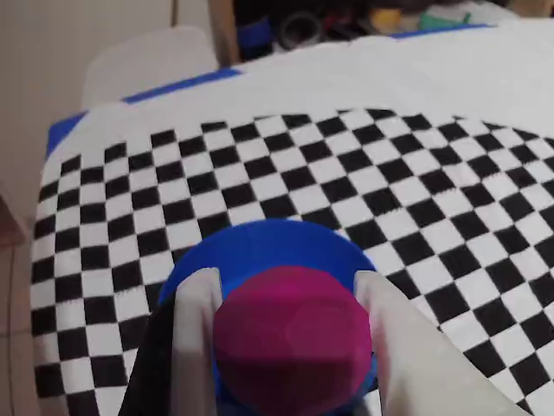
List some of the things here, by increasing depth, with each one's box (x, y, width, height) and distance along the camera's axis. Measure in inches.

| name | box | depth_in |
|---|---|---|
| blue plate | [159, 219, 218, 195] | 9.8 |
| white chair | [81, 27, 137, 82] | 34.4 |
| blue container | [236, 16, 38, 45] | 38.9 |
| black tape roll | [277, 11, 47, 39] | 41.8 |

